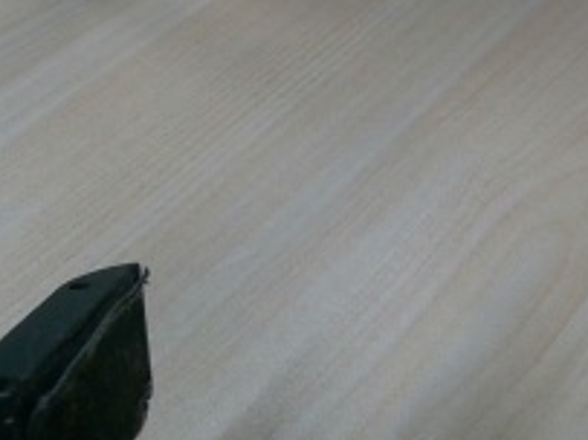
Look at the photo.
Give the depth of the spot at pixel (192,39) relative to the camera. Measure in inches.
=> 7.7 inches.
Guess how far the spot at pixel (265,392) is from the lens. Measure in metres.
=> 0.129 metres.
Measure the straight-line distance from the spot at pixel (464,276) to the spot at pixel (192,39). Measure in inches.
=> 4.4 inches.
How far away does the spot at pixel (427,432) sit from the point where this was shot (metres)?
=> 0.121 metres.
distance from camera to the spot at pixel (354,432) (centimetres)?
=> 12.3 centimetres.
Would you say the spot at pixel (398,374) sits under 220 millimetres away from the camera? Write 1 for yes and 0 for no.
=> 1
